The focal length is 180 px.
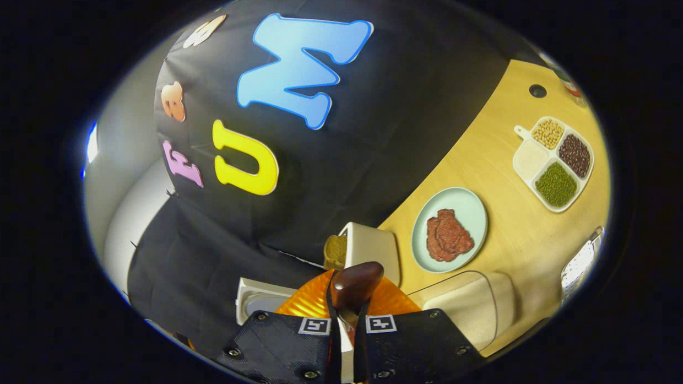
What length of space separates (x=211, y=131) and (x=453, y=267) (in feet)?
2.605

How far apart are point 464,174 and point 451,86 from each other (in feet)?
0.767

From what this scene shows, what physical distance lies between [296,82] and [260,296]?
22.36 inches

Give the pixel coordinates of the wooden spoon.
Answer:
(355, 284)

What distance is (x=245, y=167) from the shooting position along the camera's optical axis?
540 mm

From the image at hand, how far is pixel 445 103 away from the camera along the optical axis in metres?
0.295

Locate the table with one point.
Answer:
(520,234)

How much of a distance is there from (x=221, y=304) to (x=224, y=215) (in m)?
0.815

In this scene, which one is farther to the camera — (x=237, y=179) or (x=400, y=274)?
(x=237, y=179)

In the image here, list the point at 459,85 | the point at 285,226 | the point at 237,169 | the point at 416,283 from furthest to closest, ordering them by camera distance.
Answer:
the point at 285,226, the point at 237,169, the point at 416,283, the point at 459,85

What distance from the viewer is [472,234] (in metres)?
0.260

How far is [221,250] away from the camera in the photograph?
2.686ft

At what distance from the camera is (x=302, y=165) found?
1.621 ft

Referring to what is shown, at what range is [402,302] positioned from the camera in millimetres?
81

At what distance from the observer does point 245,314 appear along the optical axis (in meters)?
0.305

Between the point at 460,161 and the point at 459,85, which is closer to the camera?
the point at 459,85

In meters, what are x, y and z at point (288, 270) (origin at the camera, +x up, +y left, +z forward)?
(-0.469, 0.283, 0.822)

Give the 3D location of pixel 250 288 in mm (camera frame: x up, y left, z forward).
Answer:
(-245, 208, 305)

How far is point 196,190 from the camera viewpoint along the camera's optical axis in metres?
0.684
